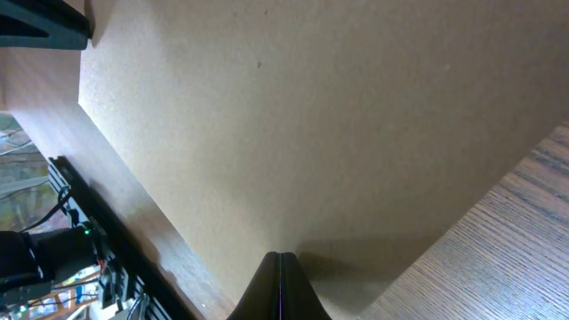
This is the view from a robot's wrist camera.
Is point [281, 181] in excess of 200 mm from the lens? Return a boolean.

False

Is point [333, 81] at a shallower depth than point [201, 300]? Return a boolean.

True

Figure out whether point [57, 220] or point [130, 251] is nearer the camera.

Point [130, 251]

Depth reading at point [85, 115]? In millimeters, please.

440 mm

Where along the depth axis is point [95, 227], counting from the camera? In millimeters, please.

428 mm

